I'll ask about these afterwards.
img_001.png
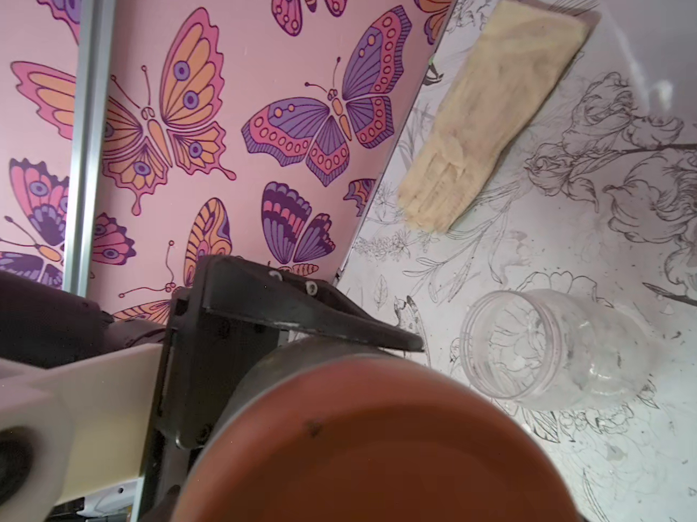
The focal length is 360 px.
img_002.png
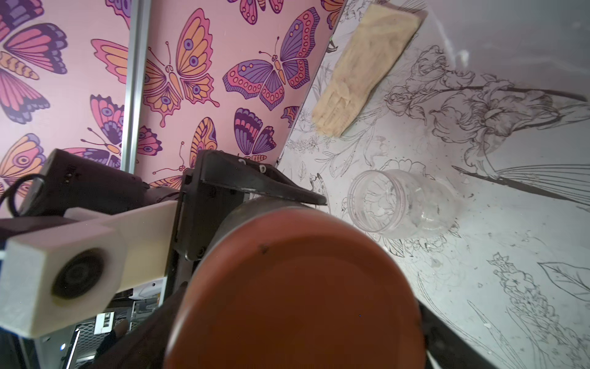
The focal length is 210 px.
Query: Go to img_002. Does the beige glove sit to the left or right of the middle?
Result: right
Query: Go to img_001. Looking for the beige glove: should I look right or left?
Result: right
